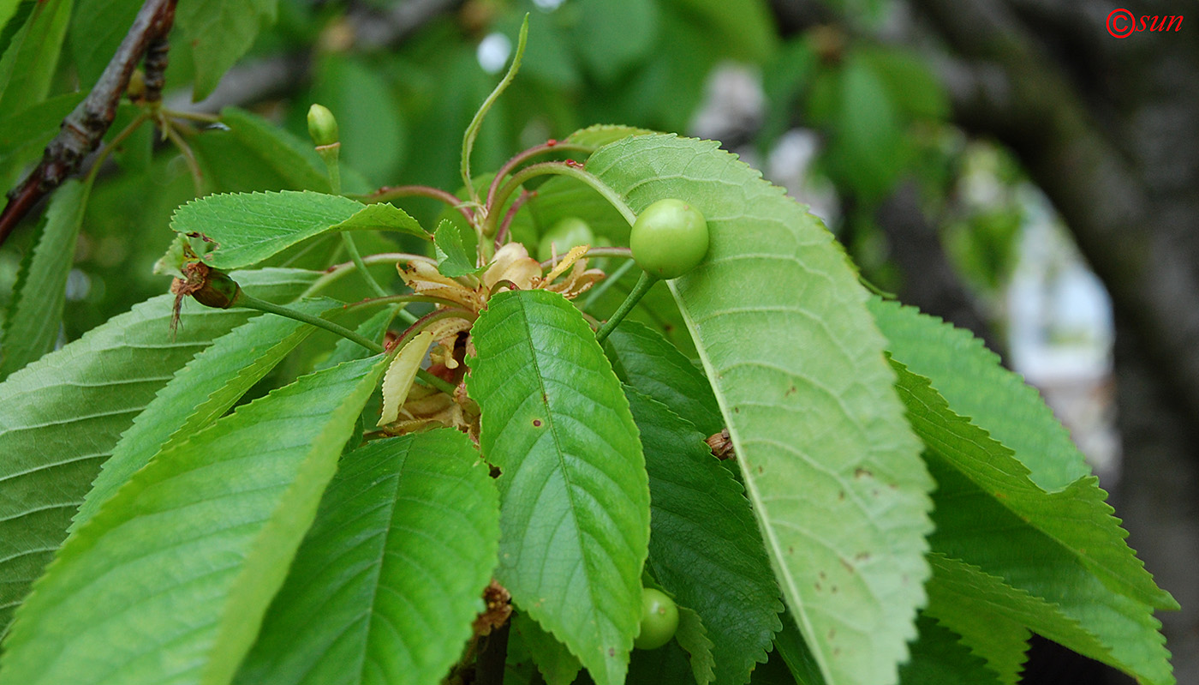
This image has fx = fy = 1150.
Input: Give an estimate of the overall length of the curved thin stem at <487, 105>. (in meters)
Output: 0.027 meters
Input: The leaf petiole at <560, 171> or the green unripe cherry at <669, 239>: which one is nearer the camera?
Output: the green unripe cherry
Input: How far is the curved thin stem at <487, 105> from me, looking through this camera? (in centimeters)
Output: 16.5 centimeters
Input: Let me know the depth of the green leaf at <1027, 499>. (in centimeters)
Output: 15.7 centimeters
